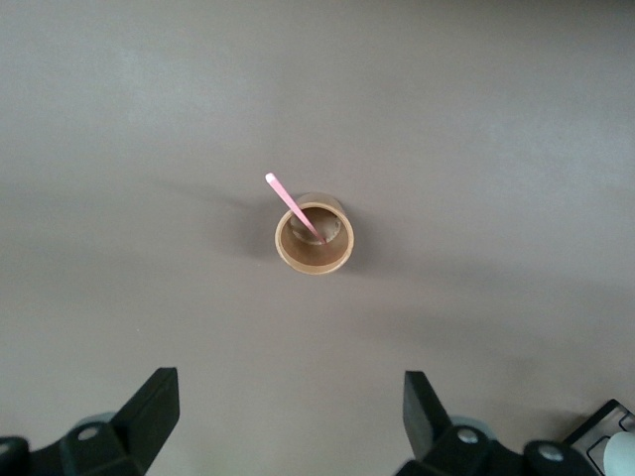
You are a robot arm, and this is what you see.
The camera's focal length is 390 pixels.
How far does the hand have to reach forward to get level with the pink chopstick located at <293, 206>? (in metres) 0.229 metres
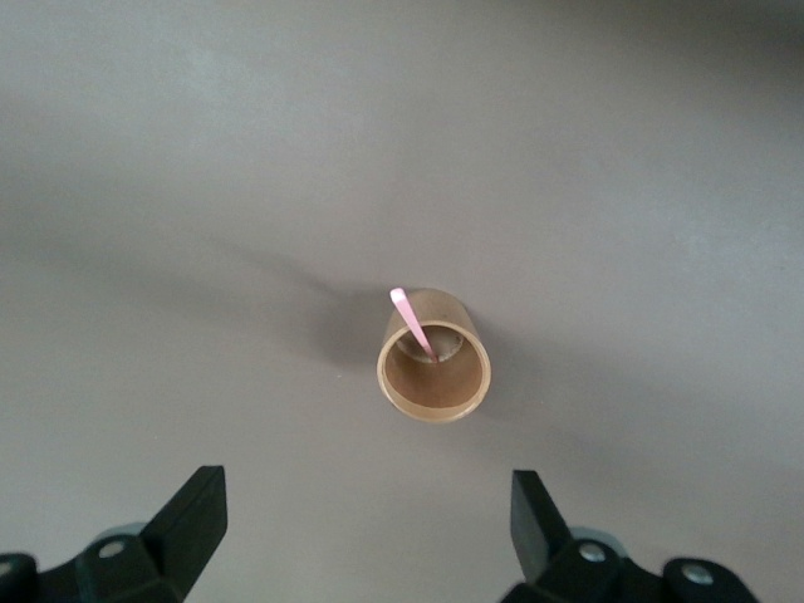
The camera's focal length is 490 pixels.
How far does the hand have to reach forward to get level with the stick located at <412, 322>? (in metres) 0.159 metres
